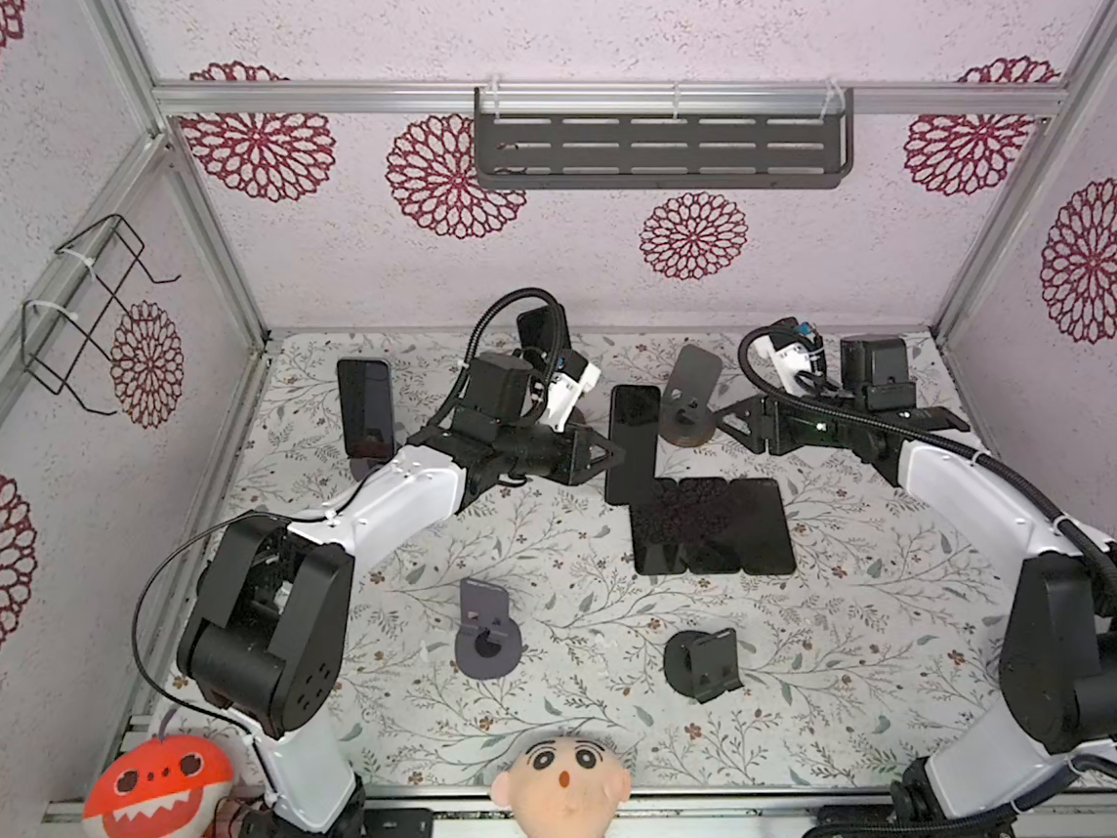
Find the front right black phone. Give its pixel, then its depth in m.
(764, 542), 0.981 m
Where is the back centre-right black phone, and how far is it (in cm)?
(765, 541), 98.2 cm
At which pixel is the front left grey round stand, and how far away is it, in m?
(489, 641), 0.847 m
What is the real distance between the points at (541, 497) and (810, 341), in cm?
43.8
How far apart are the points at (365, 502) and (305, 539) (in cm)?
6.4
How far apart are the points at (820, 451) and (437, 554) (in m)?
0.569
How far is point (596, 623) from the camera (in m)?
0.919
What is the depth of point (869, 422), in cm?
64.6
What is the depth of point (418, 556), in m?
0.974
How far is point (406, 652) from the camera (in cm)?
89.2
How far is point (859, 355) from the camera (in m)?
0.730
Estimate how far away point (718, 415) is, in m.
0.861
